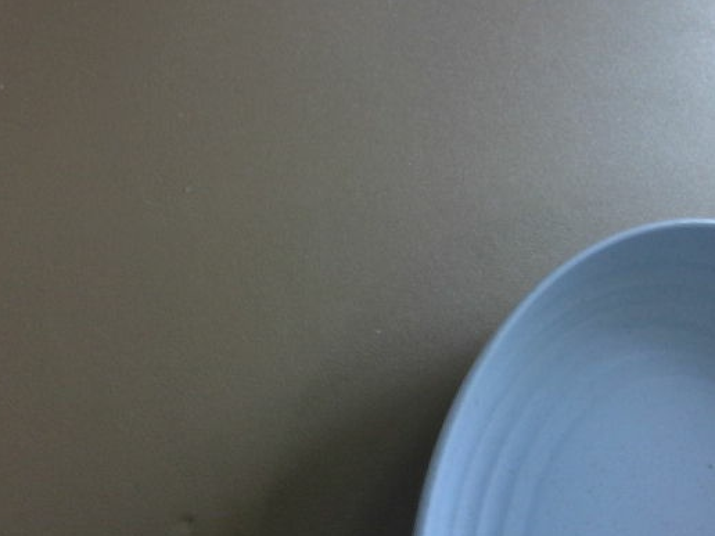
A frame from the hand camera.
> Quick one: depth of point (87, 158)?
17.5cm.
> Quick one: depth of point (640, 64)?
25.2cm.
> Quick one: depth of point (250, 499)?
16.7cm.
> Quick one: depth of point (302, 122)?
19.8cm.
